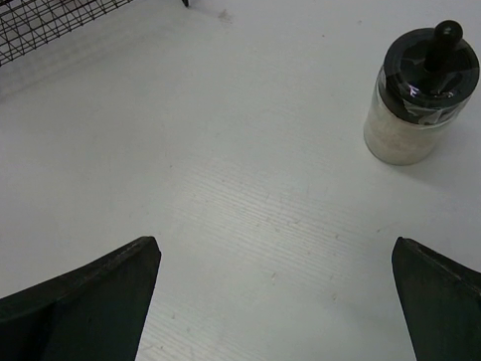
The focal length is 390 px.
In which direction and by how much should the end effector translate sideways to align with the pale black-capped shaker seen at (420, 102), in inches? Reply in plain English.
3.7 inches right, roughly.
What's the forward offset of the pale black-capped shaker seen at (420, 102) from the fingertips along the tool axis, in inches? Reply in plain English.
4.8 inches forward.
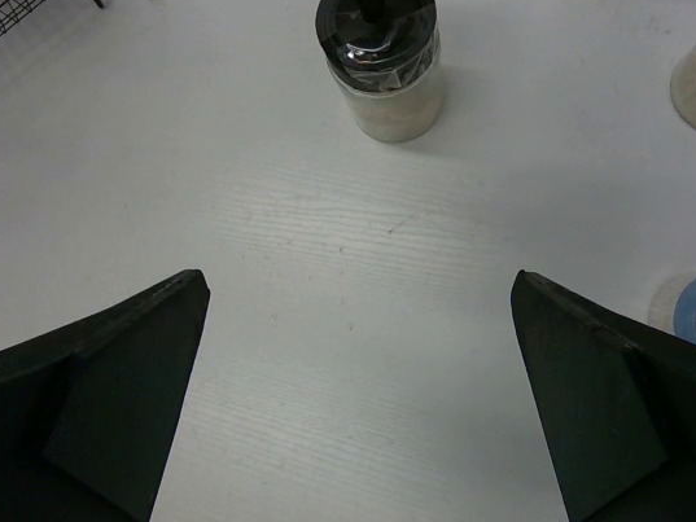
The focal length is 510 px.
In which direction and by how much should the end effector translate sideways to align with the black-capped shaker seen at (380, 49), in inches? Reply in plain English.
0.4 inches right, roughly.
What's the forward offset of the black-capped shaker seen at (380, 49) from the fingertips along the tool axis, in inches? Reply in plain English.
5.5 inches forward.
